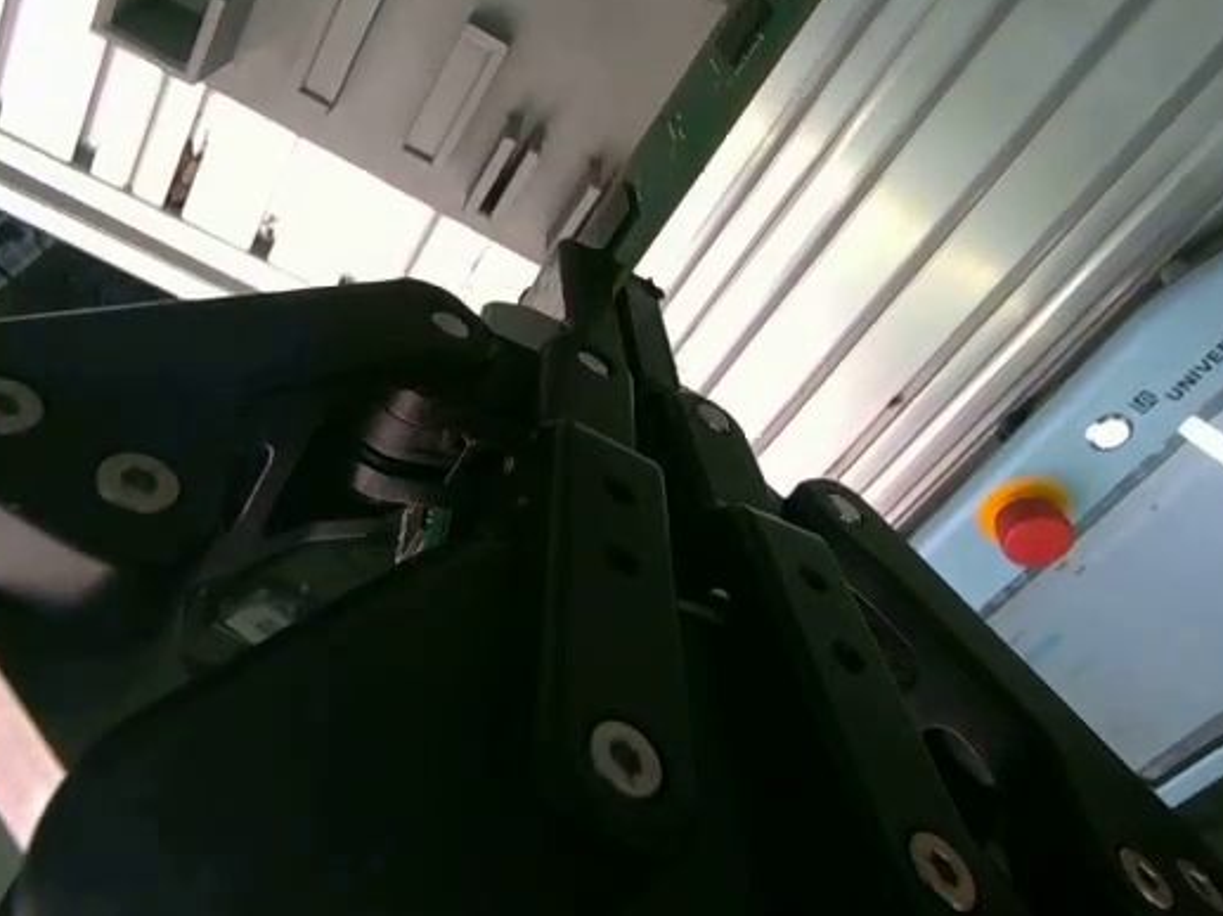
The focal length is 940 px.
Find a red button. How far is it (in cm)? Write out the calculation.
Pixel: (1034, 529)
Opposite edges: (1018, 499), (1051, 565)
Size in the image = sqrt((1051 - 1018)**2 + (565 - 499)**2) = 74 px
Physical size ~ 3.0 cm
Distance = focal length * physical size / size in the image = 940 * 3.0 / 74 = 38.1 cm
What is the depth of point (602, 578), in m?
0.081
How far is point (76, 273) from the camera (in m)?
1.296
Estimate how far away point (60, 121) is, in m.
0.376
